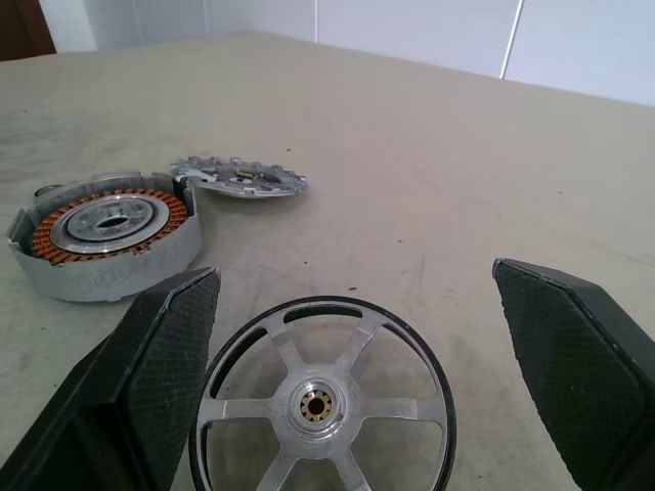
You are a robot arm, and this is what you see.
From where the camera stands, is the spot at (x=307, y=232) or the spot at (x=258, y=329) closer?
spot at (x=258, y=329)
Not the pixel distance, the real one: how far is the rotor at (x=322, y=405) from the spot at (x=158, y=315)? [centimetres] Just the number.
6.9
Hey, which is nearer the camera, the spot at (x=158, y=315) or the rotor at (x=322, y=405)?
spot at (x=158, y=315)
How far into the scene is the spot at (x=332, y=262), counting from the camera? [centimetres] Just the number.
21.7
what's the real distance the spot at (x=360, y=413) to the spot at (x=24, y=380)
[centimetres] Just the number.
13.1
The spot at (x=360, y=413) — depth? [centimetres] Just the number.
12.0
